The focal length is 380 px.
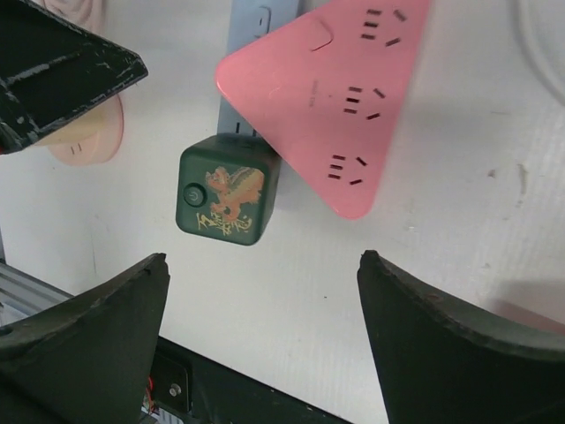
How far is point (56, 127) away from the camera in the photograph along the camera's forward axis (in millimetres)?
161

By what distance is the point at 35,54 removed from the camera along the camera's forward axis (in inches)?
6.13

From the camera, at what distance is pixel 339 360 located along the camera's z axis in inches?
12.72

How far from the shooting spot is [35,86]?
155 mm

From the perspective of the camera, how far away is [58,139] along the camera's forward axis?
0.32m

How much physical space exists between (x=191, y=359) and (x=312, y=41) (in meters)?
0.34

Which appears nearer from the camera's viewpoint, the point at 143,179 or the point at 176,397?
the point at 143,179

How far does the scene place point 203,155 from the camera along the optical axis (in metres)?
0.22

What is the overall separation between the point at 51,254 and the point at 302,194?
37.6cm

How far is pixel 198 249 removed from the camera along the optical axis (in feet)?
1.19

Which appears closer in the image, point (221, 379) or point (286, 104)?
point (286, 104)

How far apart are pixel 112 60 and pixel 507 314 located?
0.28m

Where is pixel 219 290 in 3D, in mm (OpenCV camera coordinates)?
(-62, 75, 364)

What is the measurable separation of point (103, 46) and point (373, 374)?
0.30m

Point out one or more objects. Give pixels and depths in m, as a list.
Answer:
- cube (227,189): 0.224 m

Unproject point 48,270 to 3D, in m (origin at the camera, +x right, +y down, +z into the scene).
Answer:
(-0.317, 0.079, 0.496)

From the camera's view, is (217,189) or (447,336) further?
(217,189)

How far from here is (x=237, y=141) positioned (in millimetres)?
250
